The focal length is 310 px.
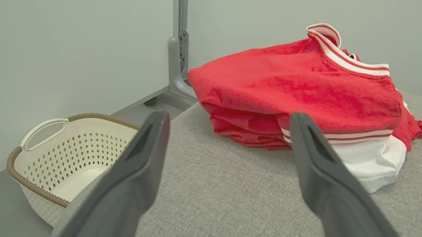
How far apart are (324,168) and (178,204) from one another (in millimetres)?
210

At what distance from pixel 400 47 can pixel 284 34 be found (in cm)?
29.8

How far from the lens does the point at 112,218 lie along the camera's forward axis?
0.225 ft

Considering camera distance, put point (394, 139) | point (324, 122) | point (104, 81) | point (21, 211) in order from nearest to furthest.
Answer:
point (324, 122) < point (394, 139) < point (21, 211) < point (104, 81)

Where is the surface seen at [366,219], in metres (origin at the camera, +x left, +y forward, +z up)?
(-0.034, 0.066, -0.022)

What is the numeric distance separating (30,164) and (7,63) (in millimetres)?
210

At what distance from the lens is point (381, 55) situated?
0.741 meters

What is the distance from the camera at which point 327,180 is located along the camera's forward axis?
0.252 ft

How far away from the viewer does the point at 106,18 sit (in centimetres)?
72.6

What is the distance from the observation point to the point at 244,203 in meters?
0.269

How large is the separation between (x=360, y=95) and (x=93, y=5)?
0.623 meters

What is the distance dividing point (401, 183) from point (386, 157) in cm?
4.1

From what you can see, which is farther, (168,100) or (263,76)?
(168,100)

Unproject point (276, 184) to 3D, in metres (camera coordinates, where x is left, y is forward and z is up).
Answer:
(-0.063, 0.286, -0.062)

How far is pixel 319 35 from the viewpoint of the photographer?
0.382 m

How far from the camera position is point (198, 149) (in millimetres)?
329

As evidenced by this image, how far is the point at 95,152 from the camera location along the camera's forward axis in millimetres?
754

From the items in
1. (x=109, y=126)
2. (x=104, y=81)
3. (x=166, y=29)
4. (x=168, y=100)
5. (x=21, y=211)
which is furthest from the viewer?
(x=168, y=100)

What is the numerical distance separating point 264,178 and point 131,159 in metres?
0.226

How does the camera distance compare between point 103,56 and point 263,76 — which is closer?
point 263,76

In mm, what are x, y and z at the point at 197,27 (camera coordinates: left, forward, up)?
(44, 1016, 310)

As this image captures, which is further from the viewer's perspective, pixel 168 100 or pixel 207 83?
pixel 168 100

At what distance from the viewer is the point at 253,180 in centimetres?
29.0
